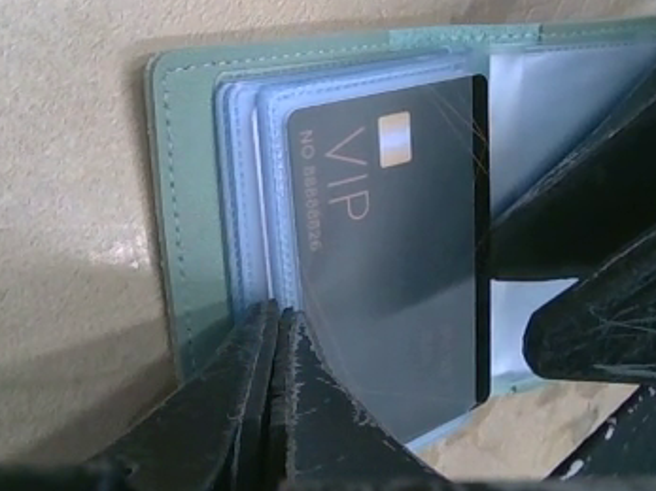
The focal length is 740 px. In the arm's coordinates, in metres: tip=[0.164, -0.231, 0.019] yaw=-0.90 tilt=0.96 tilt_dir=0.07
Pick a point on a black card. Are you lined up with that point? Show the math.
Black card: at (388, 167)
Where the gripper would land, going straight down: (249, 314)
Offset right in the picture ≈ 0.025 m
Offset up in the picture ≈ 0.031 m
Picture right, in the arm's axes = (cos(yaw), sin(yaw)) = (cos(-0.90), sin(-0.90)) = (0.622, -0.783)
Picture up, in the arm's axes = (-sin(yaw), cos(yaw)) = (0.783, 0.622)
Move = offset right · picture right + offset up · picture up = 0.025 · (0.622, -0.783) + 0.031 · (0.783, 0.622) = (0.040, 0.000) m
Target = tip + move = (0.164, -0.231) + (0.040, 0.000) = (0.204, -0.231) m
Distance to move = √(0.040² + 0.000²) = 0.040 m
Lined up (within 0.02 m)? 0.040 ≥ 0.02, so no
